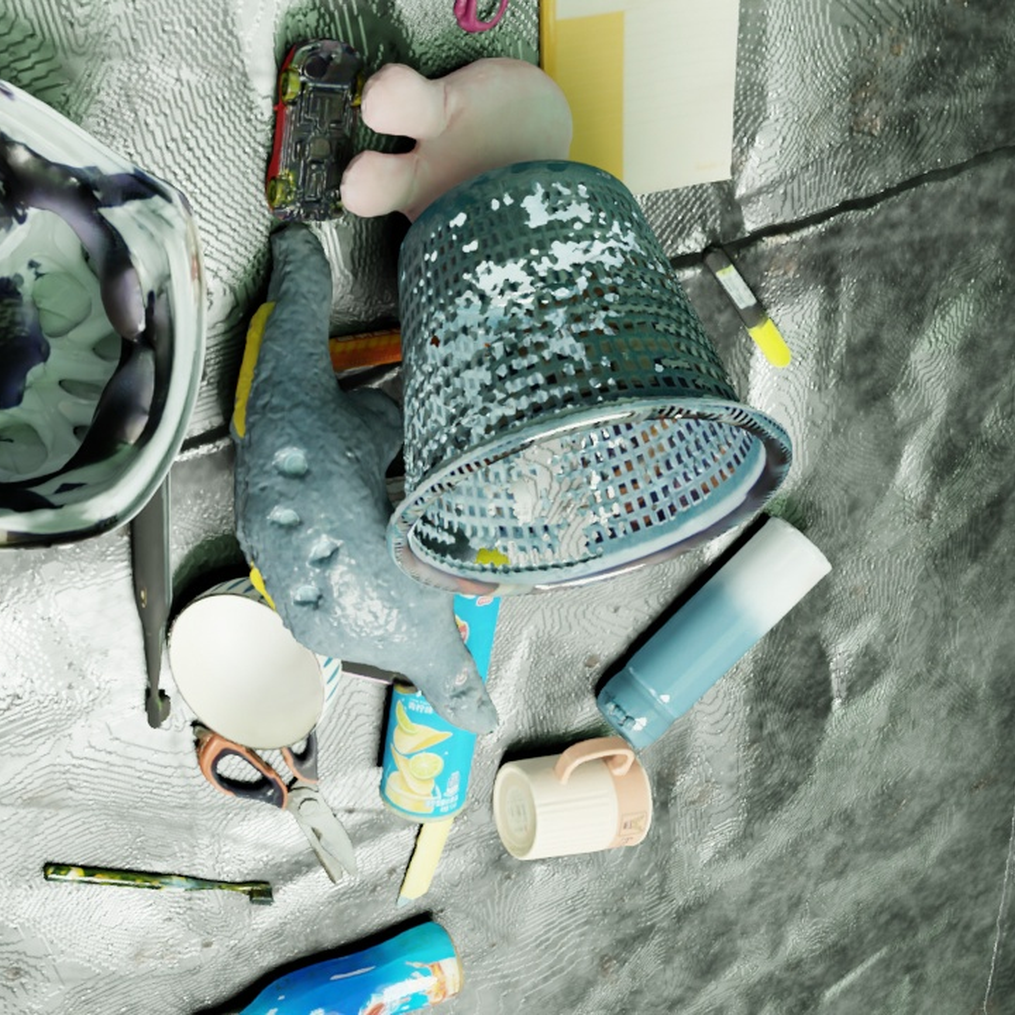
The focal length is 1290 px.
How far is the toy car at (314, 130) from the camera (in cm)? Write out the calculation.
Endpoints: (324, 38), (303, 222)
Actual size: about 10.7 cm
Size in the image = sqrt((324 - 303)^2 + (222 - 38)^2) = 185 px
Depth = focal length * actual size / size in the image = 1290 * 10.7 / 185 = 74.6 cm
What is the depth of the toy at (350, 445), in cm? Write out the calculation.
Endpoints: (299, 223), (456, 727)
Actual size: about 32.4 cm
Size in the image = sqrt((456 - 299)^2 + (727 - 223)^2) = 528 px
Depth = focal length * actual size / size in the image = 1290 * 32.4 / 528 = 79.2 cm
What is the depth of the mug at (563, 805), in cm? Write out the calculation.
Endpoints: (492, 799), (652, 800)
Actual size: about 13.0 cm
Size in the image = sqrt((652 - 492)^2 + (800 - 799)^2) = 160 px
Depth = focal length * actual size / size in the image = 1290 * 13.0 / 160 = 104.8 cm
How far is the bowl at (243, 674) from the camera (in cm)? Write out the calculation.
Endpoints: (181, 611), (312, 730)
Actual size: about 11.8 cm
Size in the image = sqrt((312 - 181)^2 + (730 - 611)^2) = 177 px
Depth = focal length * actual size / size in the image = 1290 * 11.8 / 177 = 86.0 cm
